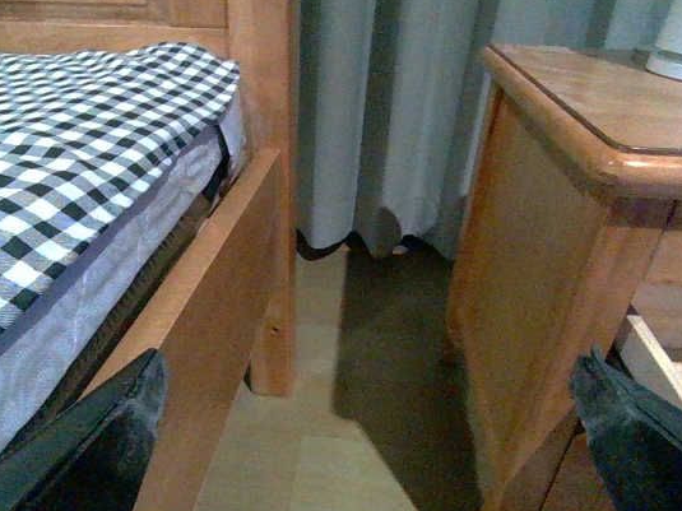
1. How much distance separates the camera from the checked mattress at x=42, y=181 in inches?
9.2 inches
2. How much distance separates the camera from the nightstand at x=576, y=272 in inches?
14.3 inches
3. How much distance separates the camera from pixel x=27, y=143 in inches?
10.6 inches
4. How much distance separates the camera from pixel x=13, y=159 in inches?
9.8 inches
5. How much distance separates the camera from pixel x=557, y=190 in inches?
16.2 inches
